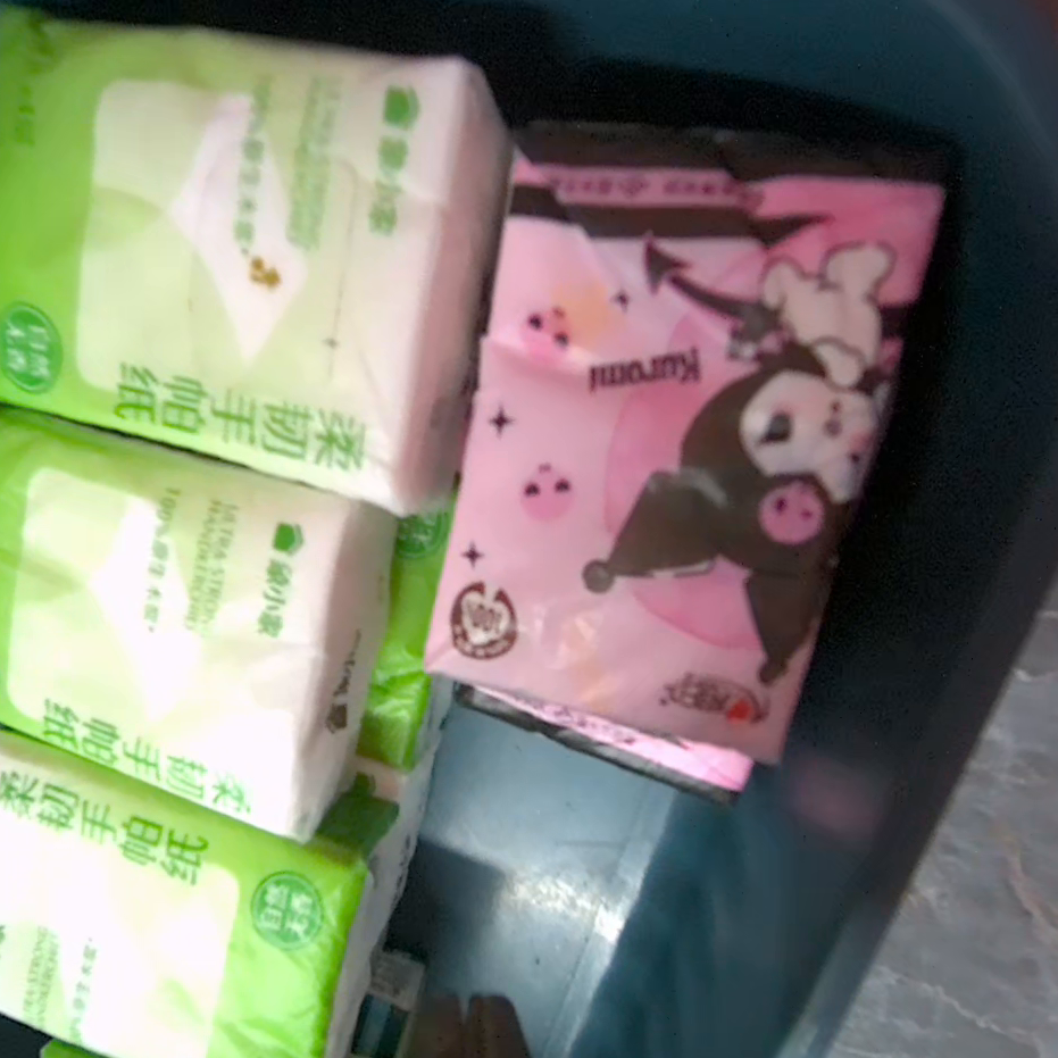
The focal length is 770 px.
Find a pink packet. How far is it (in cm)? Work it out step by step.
Position in the image: (668, 450)
Opposite edges: (479, 382), (866, 474)
Span in the image = sqrt((866 - 479)**2 + (474 - 382)**2) = 398 px
Real span ~ 5.0 cm
Depth = focal length * real span / span in the image = 770 * 5.0 / 398 = 9.7 cm
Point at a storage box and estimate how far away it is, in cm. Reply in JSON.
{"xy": [1034, 508], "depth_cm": 8.4}
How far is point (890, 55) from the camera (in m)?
0.088
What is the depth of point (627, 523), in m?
0.100
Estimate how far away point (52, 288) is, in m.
0.113
